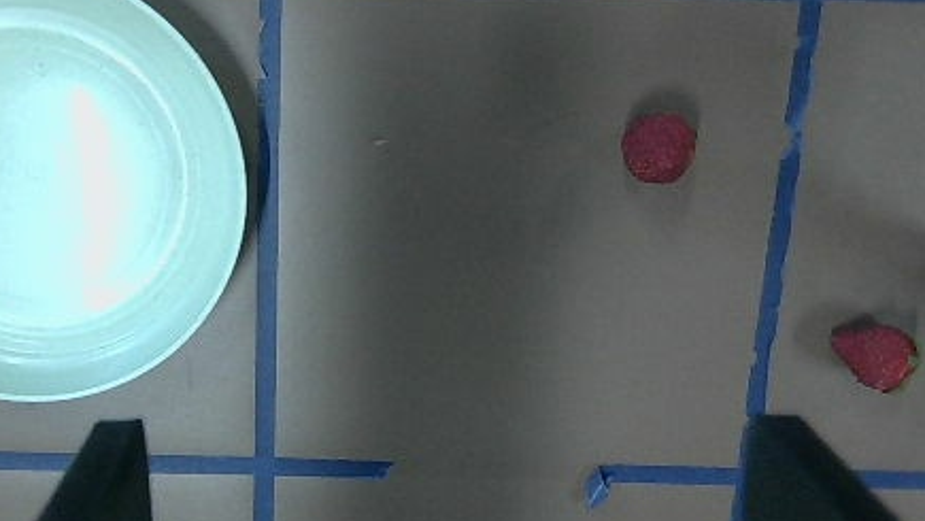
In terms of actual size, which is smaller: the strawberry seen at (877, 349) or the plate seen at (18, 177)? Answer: The strawberry.
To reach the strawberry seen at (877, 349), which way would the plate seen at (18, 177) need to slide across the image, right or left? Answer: Right.
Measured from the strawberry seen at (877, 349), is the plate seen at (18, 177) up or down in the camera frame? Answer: Up.
